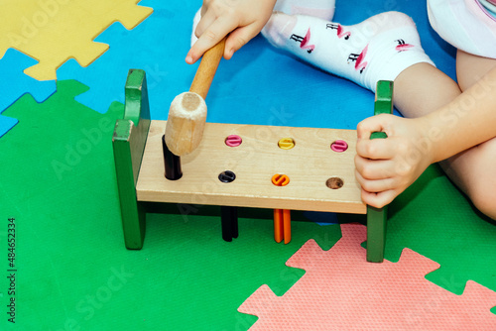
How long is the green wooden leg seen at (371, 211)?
14.5 centimetres
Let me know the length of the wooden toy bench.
22.4 centimetres
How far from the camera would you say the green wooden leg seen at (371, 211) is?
88.1 centimetres
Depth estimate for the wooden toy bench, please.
91.3 centimetres
